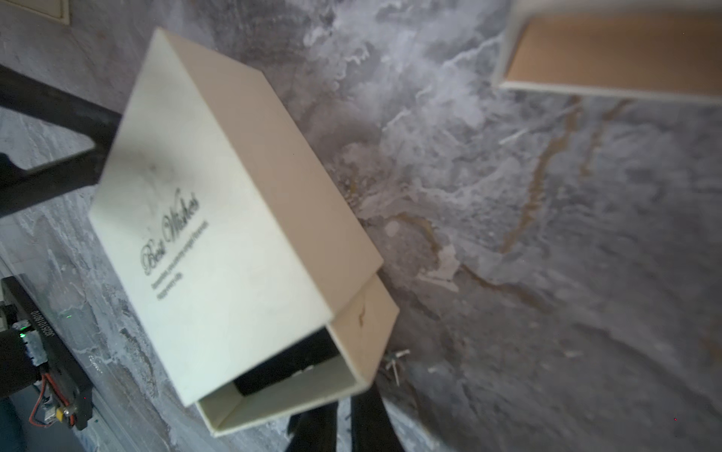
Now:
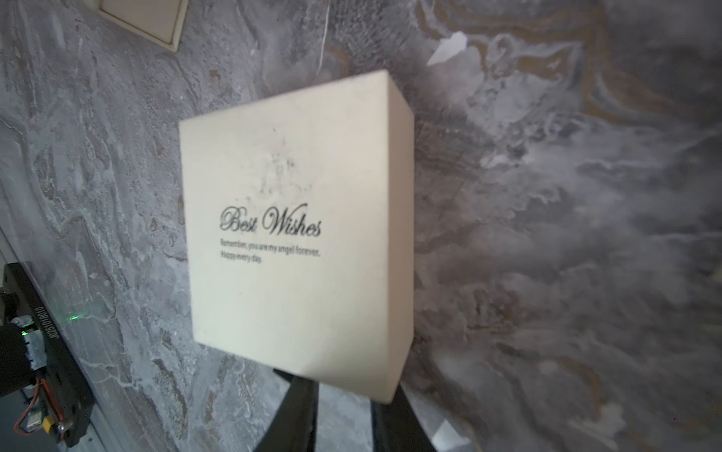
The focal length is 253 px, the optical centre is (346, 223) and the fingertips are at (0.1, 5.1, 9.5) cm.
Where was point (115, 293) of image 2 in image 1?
[81, 278]
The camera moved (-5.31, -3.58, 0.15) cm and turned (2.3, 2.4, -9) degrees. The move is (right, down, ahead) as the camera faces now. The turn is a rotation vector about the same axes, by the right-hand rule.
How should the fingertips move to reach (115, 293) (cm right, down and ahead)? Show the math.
In image 1: (81, 278)
Lens distortion: small
Without the rotation = (81, 278) rotated by (-2.3, -2.4, 9) degrees = (49, 246)
Shift in x = 49 - 115 = -66 px
Pixels from centre = 49 - 346 = -297 px
Depth = (focal length * move right - pixels from centre * move ahead) / shift = (253 * (-5.31) - (-297) * 0.15) / (-66) = (-1343.43 - (-44.55)) / (-66) = -1298.88 / (-66) = 19.7 cm
Right of the camera ~ -18.0 cm
Down from the camera ~ 5.1 cm
Offset = (right, down, depth) - fingertips = (-18.0, 5.1, 19.7) - (0.1, 5.1, 9.5) = (-18.1, 0.0, 10.2) cm
If I closed now, would that point be between the fingertips? no
